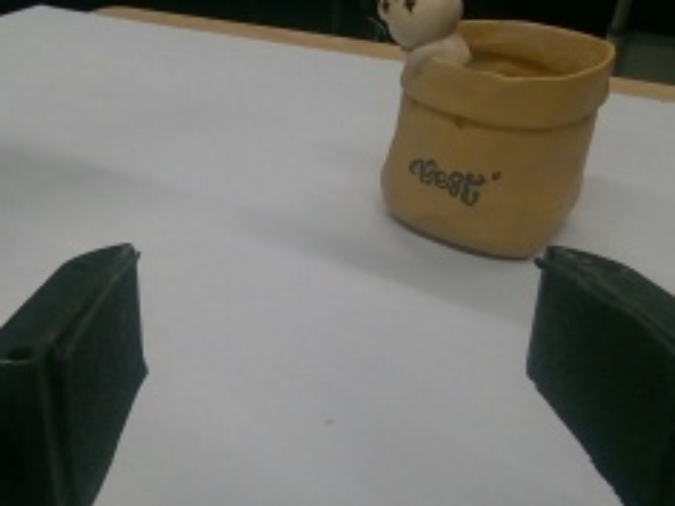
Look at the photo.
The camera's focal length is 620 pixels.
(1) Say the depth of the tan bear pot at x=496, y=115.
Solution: 22.2 centimetres.
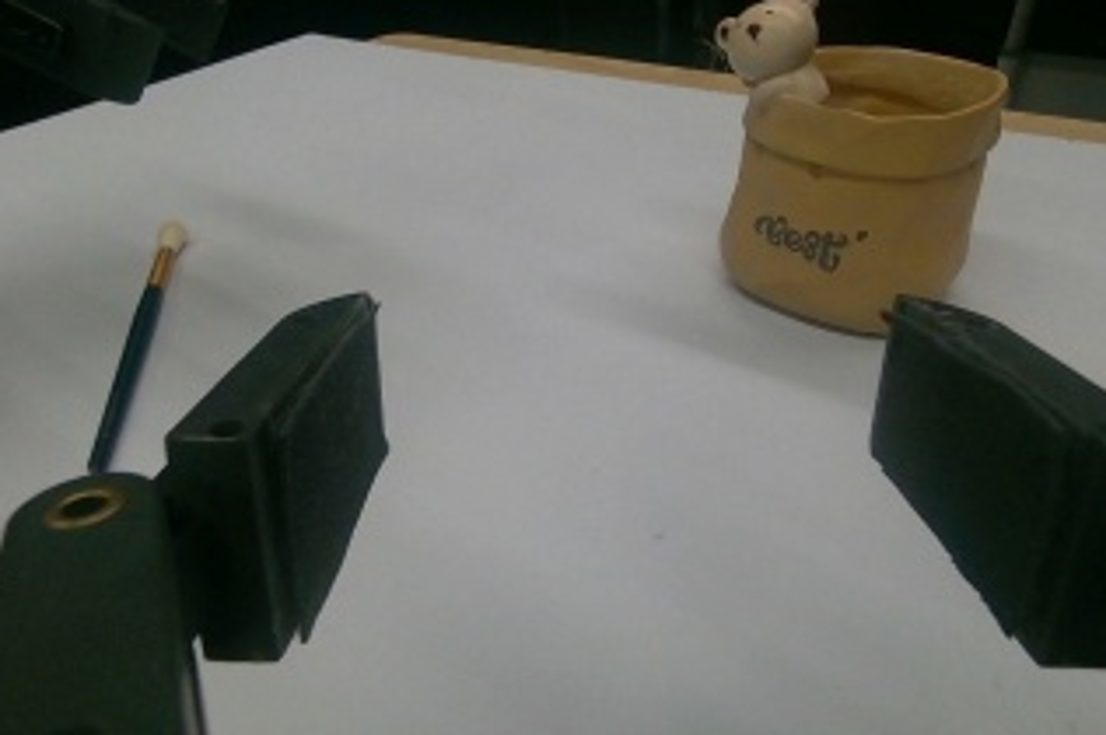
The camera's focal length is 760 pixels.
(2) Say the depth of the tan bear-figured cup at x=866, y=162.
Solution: 22.2 centimetres.
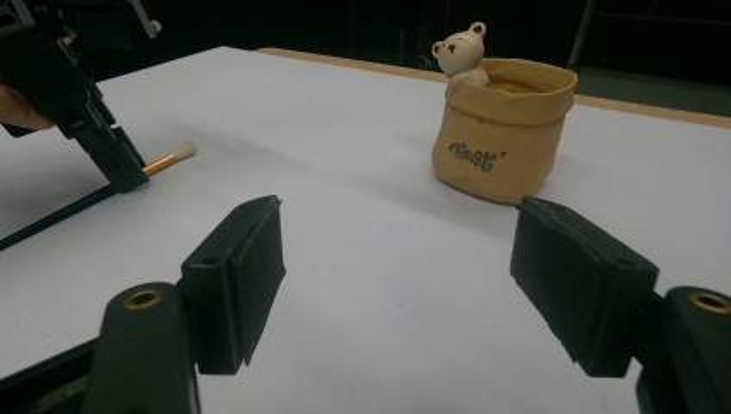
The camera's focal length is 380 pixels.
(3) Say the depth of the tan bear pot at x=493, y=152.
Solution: 23.2 centimetres.
